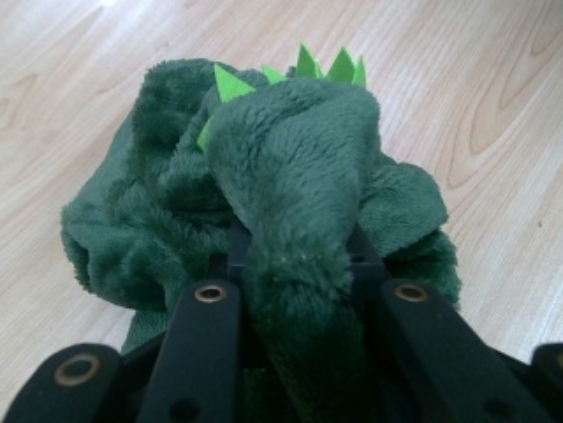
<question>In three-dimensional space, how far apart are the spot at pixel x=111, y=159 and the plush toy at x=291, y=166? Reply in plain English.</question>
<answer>approx 0.100 m</answer>
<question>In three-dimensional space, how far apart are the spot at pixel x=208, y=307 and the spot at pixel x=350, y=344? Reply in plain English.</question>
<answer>approx 0.028 m</answer>
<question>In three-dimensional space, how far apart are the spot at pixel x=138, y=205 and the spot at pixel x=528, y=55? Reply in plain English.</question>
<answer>approx 0.278 m</answer>
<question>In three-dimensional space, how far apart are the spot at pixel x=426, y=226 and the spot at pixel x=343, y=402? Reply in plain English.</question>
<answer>approx 0.049 m</answer>
